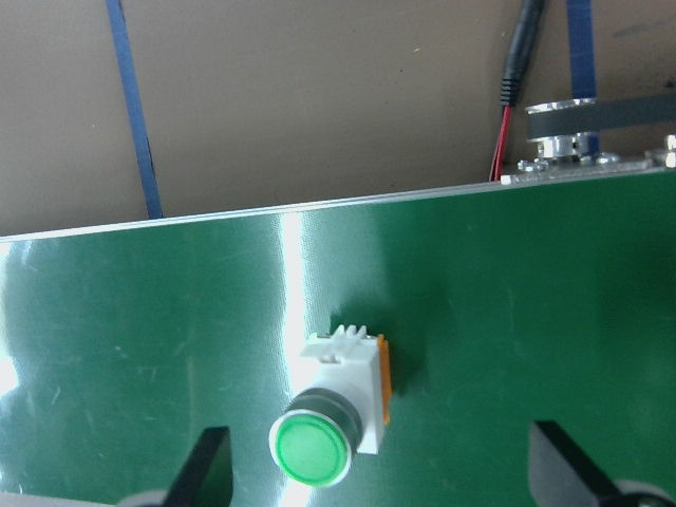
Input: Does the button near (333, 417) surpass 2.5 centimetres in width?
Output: yes
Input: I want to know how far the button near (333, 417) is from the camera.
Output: roughly 6.8 inches
